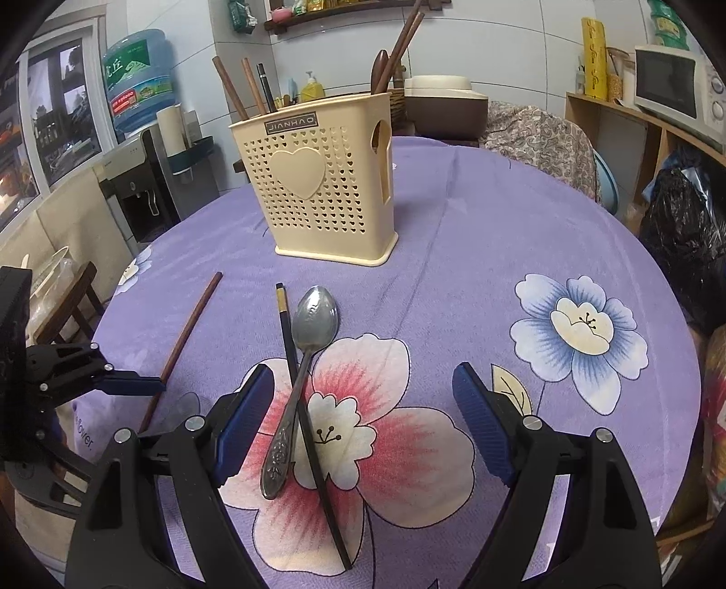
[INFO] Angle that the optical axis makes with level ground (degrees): 44
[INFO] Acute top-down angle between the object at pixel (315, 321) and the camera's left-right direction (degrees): 87
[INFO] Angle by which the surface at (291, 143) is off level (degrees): 90
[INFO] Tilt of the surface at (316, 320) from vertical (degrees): 68
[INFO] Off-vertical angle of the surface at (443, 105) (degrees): 9
